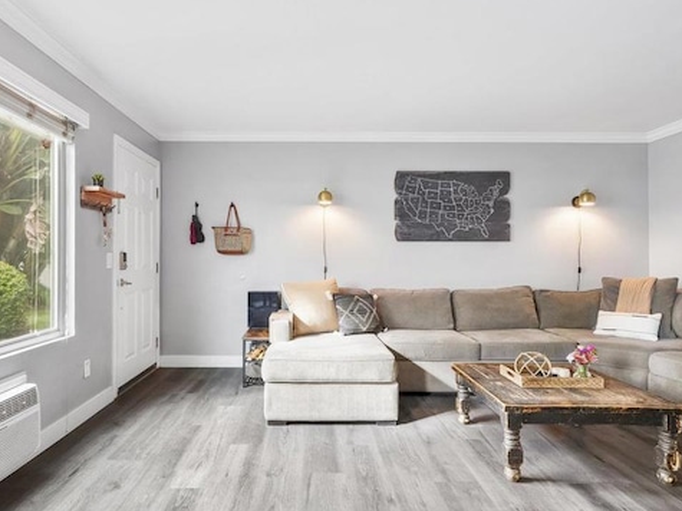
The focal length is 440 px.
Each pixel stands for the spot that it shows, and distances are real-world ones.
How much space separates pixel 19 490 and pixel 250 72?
9.37ft

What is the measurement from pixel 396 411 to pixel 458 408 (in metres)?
0.50

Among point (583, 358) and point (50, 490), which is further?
point (583, 358)

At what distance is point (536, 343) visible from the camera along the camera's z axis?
149 inches

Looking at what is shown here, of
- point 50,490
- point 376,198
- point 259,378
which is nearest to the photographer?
point 50,490

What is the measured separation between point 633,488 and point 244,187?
3842mm

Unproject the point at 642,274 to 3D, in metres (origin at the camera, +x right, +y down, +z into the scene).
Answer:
(3.13, 0.21, 4.93)

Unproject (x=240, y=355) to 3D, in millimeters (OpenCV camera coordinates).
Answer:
(-1077, 1062, 4527)

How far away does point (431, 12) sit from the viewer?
2423 mm

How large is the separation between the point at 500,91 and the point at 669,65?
1.04 m

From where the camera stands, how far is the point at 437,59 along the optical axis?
299cm

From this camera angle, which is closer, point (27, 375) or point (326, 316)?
point (27, 375)

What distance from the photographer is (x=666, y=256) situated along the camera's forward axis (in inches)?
187

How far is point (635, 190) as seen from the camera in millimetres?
4965

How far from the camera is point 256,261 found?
456 cm

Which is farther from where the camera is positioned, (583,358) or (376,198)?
(376,198)

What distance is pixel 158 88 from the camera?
3.32 m

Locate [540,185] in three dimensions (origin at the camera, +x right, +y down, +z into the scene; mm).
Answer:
(2073, -726, 4867)

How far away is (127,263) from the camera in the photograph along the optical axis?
12.1ft

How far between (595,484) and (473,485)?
64 cm

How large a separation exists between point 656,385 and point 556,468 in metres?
1.43

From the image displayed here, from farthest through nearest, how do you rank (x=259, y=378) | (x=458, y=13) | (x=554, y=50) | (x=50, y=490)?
(x=259, y=378), (x=554, y=50), (x=458, y=13), (x=50, y=490)

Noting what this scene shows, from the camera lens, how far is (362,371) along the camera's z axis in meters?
3.10
